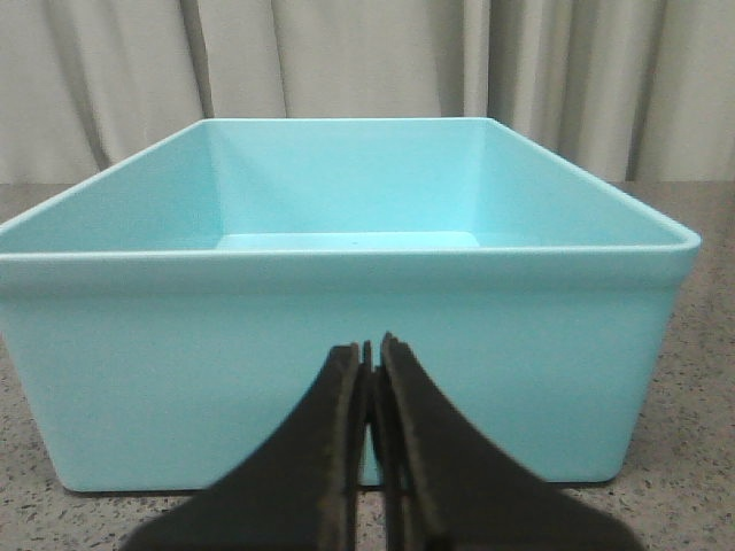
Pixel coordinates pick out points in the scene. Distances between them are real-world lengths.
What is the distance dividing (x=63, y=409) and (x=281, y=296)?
0.292ft

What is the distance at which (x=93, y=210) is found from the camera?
0.861 feet

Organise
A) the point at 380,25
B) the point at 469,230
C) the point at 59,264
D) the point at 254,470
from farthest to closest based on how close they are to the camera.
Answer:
the point at 380,25, the point at 469,230, the point at 59,264, the point at 254,470

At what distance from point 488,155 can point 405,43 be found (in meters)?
0.244

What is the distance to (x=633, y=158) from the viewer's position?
0.698 meters

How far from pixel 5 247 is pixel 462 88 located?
1.824 feet

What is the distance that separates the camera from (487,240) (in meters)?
0.438

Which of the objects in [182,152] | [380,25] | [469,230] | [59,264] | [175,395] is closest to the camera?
[59,264]

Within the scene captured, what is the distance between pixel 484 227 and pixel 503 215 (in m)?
0.053

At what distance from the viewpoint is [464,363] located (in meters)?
0.194

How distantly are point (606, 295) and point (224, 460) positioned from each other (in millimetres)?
147

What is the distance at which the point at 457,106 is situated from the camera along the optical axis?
0.670 meters

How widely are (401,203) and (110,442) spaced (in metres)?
0.326

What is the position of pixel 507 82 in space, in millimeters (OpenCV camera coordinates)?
(163, -198, 667)

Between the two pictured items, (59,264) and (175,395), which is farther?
(175,395)

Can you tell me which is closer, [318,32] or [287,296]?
[287,296]

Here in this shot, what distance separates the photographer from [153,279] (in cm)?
17.5

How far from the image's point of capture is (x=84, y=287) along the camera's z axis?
0.575 feet

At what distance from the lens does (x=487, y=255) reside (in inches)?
6.90

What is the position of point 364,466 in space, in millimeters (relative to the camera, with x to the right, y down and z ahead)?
(-1, 85, 221)

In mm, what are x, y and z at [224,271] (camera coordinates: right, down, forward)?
(-45, 7, 175)

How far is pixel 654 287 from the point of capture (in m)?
0.183

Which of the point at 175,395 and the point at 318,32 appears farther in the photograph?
the point at 318,32
